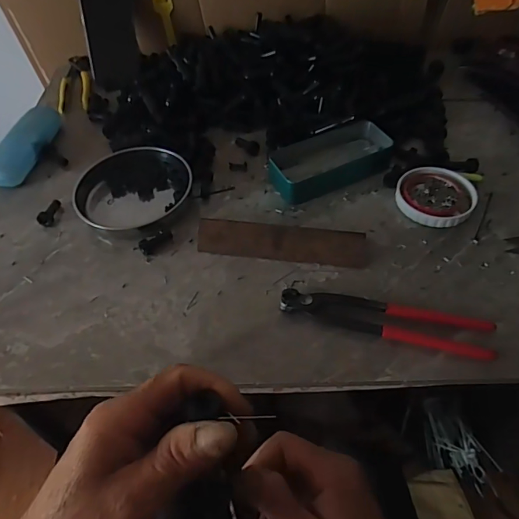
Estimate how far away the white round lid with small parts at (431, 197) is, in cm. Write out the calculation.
Opposite edges: (394, 197), (477, 197)
Actual size across the view ≈ 9.8 cm
Apparent size = 477 − 394 = 83 px
Focal length ≈ 450 px
Depth = focal length × actual size / apparent size = 450 × 9.8 / 83 = 53.1 cm
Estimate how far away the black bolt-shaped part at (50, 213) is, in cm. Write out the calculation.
Opposite edges: (56, 199), (44, 226)
Actual size across the view ≈ 3.6 cm
Apparent size = √((56 − 44)² + (226 − 199)²) = 30 px
Depth = focal length × actual size / apparent size = 450 × 3.6 / 30 = 54.0 cm
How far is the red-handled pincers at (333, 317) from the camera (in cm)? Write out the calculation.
Opposite edges: (280, 310), (493, 351)
Actual size across the view ≈ 20.6 cm
Apparent size = √((493 − 280)² + (351 − 310)²) = 217 px
Depth = focal length × actual size / apparent size = 450 × 20.6 / 217 = 42.7 cm
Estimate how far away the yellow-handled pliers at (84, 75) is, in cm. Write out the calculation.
Opposite edges: (68, 59), (64, 111)
Actual size across the view ≈ 8.4 cm
Apparent size = √((68 − 64)² + (111 − 59)²) = 52 px
Depth = focal length × actual size / apparent size = 450 × 8.4 / 52 = 72.7 cm
